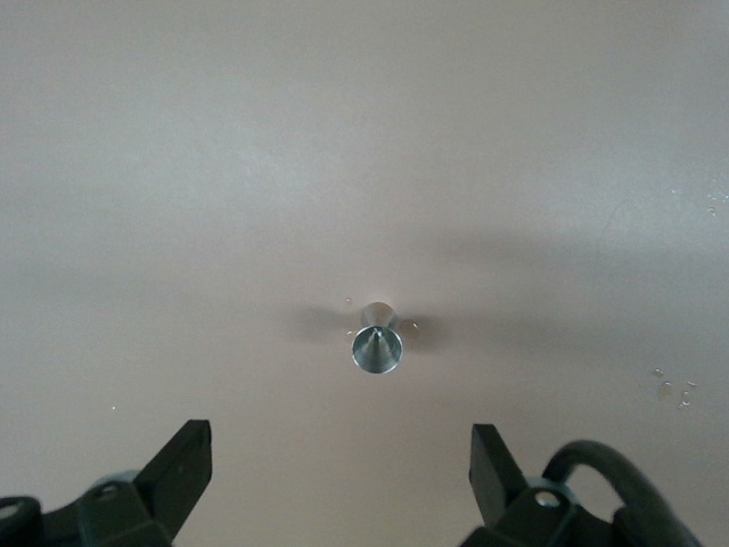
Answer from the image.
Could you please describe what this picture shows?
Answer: A small, shiny, silvery cone-shaped object sits on a smooth pale surface with a few clear droplets, while two black gripper fingers reach in from the bottom edge.
Checking: how far is the spot at pixel column 332, row 158 from my camera right now?
Answer: ~50.5 cm
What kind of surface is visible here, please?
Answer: A smooth, plain, greyish-beige surface
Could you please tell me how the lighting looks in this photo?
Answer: Soft and rather dim, with faint shadows
How distant is the small silvery metal cup near column 378, row 341 from the spot at pixel column 712, row 315?
Answer: ~40.6 cm
is the spot at pixel column 533, row 447 nearer to camera compared to the small silvery metal cup near column 378, row 341
Answer: no
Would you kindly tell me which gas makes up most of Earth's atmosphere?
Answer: Nitrogen
please estimate depth for the spot at pixel column 712, row 315
Answer: ~51.7 cm
